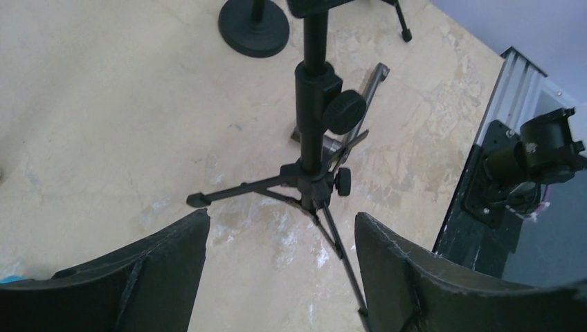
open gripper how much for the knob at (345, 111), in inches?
0.8 in
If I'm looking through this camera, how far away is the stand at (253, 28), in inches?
17.5 in
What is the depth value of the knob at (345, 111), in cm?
13.3 cm
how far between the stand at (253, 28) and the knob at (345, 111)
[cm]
37.3 cm
